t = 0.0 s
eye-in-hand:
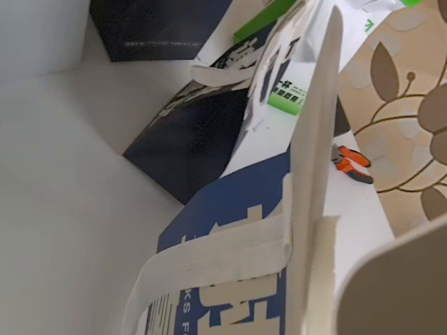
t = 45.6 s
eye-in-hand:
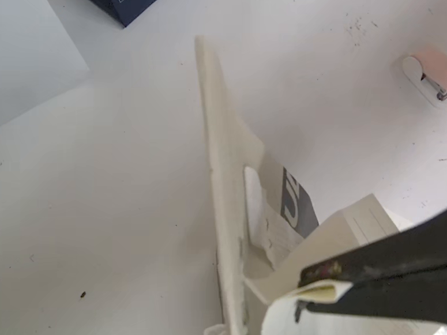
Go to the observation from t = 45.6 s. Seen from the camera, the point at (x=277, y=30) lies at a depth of 0.430 m.
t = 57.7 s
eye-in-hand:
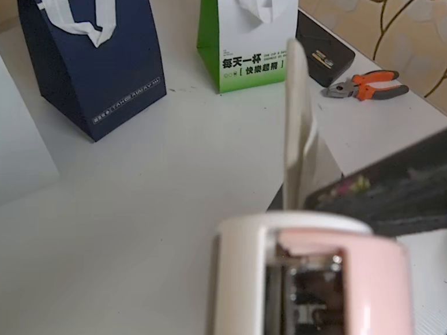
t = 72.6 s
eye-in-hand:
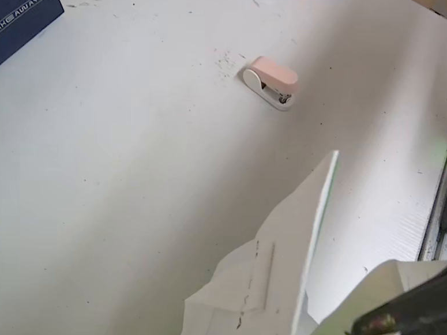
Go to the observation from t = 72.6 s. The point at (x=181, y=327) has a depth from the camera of 0.342 m.
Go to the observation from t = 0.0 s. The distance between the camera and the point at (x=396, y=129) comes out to 0.760 m.
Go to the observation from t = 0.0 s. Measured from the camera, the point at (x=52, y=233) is 0.376 m away.
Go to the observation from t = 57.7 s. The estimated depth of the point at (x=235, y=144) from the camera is 0.545 m.
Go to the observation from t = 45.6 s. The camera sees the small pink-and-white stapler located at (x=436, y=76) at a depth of 0.394 m.
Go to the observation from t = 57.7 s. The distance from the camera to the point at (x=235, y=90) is 0.598 m.
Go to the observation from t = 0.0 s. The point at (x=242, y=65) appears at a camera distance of 0.366 m.
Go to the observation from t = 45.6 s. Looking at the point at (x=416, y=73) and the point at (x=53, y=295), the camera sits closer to the point at (x=53, y=295).
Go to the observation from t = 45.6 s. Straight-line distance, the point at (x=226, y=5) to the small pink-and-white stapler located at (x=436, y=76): 0.242 m.
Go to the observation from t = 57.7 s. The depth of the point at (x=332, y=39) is 0.657 m.
